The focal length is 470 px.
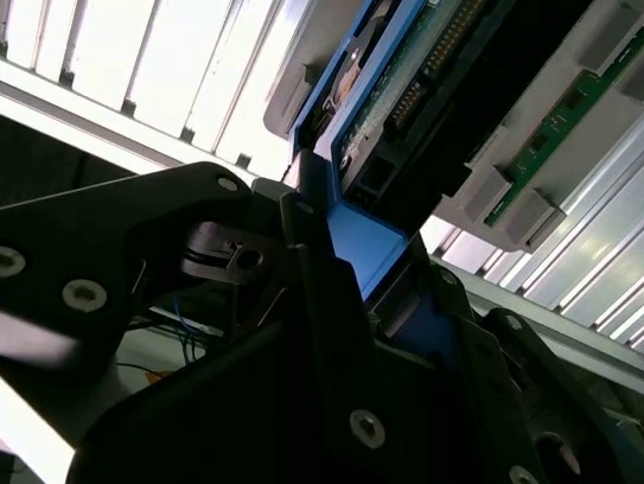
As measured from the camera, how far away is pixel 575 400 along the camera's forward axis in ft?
0.323

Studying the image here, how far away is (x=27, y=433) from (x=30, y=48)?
289 mm

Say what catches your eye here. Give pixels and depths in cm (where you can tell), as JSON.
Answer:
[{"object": "disk", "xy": [432, 72]}, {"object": "green memory stick", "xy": [562, 120], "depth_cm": 27.9}]

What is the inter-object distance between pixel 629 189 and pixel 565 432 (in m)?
0.295

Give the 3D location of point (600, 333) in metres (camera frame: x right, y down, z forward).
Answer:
(0.235, 0.078, 0.400)

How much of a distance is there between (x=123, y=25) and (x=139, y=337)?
117.7cm

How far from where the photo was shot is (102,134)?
0.303 meters

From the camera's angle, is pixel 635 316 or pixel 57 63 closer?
pixel 57 63

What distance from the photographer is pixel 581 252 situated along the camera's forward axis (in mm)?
355

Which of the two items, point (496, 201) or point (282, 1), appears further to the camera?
point (496, 201)

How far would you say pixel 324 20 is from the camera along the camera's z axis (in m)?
0.262

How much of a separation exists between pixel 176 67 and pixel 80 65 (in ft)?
0.194

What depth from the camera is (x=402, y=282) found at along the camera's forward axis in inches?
5.22

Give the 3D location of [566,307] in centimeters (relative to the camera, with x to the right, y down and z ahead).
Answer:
(19.7, 5.3, 38.2)

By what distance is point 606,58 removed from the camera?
0.842 ft

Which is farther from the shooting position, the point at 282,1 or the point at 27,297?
the point at 282,1

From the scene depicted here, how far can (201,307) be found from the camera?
1328 mm

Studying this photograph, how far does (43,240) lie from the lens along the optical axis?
0.073 m
